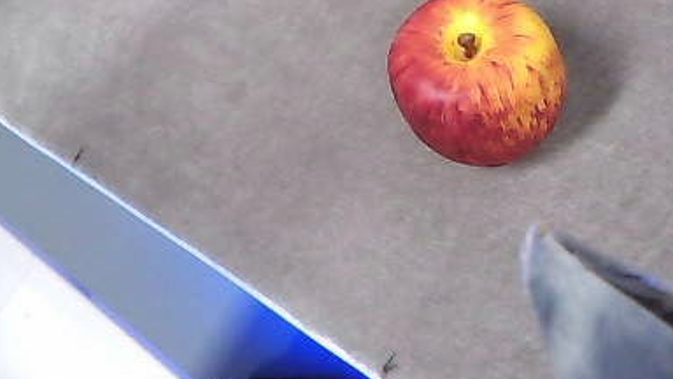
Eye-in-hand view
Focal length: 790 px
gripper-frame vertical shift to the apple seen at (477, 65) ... 3.0 centimetres down
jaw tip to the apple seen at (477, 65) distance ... 20.2 centimetres
